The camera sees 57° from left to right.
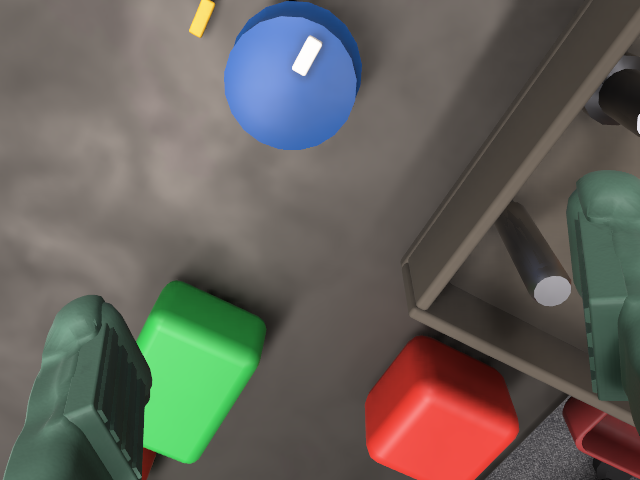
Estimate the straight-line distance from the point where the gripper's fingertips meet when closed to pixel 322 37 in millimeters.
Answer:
120

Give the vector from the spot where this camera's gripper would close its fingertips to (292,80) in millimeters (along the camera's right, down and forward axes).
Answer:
(-15, -72, 89)

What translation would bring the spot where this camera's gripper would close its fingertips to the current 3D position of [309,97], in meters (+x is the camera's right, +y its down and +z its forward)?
(-0.009, -0.066, 0.091)

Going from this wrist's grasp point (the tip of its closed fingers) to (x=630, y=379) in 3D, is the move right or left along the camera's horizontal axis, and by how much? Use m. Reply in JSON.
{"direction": "right", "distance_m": 0.041}

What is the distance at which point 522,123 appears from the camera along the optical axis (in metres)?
0.238

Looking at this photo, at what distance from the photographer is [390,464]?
301 mm

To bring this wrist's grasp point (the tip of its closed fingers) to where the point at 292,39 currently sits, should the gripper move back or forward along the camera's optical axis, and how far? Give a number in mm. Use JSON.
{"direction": "forward", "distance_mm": 82}

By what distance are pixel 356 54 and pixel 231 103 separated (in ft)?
0.190

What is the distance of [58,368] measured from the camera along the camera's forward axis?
119mm

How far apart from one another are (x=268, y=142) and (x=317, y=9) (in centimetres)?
5.8

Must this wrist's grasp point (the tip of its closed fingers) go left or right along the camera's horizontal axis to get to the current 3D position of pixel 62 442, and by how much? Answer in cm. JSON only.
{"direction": "left", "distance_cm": 4.9}

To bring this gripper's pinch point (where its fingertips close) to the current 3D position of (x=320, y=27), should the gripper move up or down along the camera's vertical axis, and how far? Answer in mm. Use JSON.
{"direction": "up", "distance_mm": 90}

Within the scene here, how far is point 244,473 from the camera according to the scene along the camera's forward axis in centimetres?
38.0

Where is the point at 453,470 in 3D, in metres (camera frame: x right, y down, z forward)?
(0.069, 0.118, 0.300)

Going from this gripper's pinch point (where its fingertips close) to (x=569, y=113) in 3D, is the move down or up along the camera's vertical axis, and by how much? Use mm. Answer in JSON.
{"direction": "up", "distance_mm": 57}

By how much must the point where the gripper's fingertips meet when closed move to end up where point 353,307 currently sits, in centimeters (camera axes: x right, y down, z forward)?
(1.3, 2.5, 18.1)

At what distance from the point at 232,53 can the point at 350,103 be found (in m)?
0.049

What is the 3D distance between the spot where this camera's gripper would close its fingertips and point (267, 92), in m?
0.117

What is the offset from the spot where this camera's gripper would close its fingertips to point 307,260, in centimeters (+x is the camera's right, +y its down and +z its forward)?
(-1.1, -0.1, 16.9)

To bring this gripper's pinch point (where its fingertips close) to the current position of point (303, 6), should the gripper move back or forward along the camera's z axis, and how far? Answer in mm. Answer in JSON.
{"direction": "forward", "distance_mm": 103}
